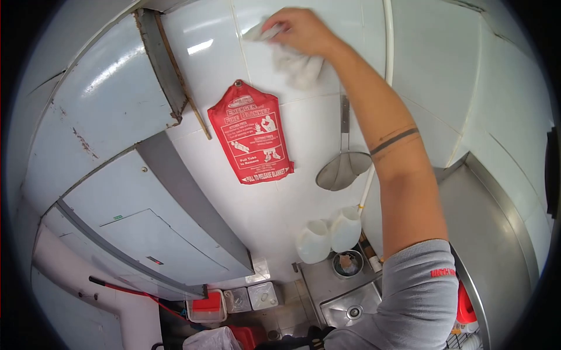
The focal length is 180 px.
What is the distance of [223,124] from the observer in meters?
0.37

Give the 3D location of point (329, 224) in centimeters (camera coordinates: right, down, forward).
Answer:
(24.1, 27.6, 91.9)

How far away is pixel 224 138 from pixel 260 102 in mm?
120

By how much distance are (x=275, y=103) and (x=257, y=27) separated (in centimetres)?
17.4

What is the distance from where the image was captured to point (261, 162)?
461 millimetres

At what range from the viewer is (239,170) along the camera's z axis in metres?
0.47

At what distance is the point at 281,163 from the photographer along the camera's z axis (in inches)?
18.81

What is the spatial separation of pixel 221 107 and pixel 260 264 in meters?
1.53

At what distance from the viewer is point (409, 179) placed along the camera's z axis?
194mm

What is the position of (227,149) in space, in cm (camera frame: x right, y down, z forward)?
(-13.7, -5.7, 42.0)

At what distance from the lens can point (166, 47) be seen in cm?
20.9

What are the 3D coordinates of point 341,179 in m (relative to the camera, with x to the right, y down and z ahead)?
(0.193, 0.023, 0.591)

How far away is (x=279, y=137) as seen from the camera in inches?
16.81

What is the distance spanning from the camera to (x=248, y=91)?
34.8cm

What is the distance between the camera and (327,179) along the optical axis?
23.02 inches
